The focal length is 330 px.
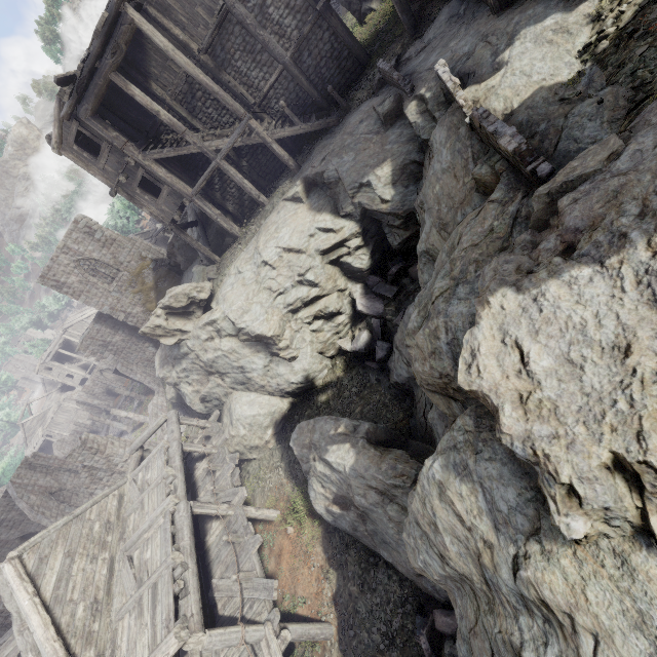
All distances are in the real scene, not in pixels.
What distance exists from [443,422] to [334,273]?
28.4 feet

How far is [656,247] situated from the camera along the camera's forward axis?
2887mm

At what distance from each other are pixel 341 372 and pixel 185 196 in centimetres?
1172

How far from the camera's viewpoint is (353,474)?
9.09 meters

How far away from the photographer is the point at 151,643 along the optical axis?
8.59 metres

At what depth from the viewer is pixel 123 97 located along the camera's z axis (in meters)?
15.4

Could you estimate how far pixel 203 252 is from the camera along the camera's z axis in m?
18.7

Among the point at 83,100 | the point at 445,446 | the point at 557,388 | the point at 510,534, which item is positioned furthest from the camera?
the point at 83,100

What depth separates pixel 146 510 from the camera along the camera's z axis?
12602mm

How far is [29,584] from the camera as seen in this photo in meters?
9.46

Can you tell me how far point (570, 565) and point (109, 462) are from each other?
24084mm

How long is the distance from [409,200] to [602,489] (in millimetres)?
11107

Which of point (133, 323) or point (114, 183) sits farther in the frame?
point (133, 323)

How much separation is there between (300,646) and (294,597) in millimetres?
1306

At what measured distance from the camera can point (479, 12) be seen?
384 inches

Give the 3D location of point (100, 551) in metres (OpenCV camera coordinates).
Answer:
(-8.03, 7.85, 11.55)

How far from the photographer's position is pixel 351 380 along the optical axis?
47.8ft

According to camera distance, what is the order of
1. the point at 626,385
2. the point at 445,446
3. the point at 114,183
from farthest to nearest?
the point at 114,183
the point at 445,446
the point at 626,385

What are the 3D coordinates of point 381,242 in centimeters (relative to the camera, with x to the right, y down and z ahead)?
(236, -382, 1465)

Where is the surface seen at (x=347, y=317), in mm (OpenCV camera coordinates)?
(878, -499, 15195)

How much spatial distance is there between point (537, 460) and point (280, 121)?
17.1m

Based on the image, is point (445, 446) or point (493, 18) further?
point (493, 18)

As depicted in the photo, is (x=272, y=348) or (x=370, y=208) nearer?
(x=370, y=208)
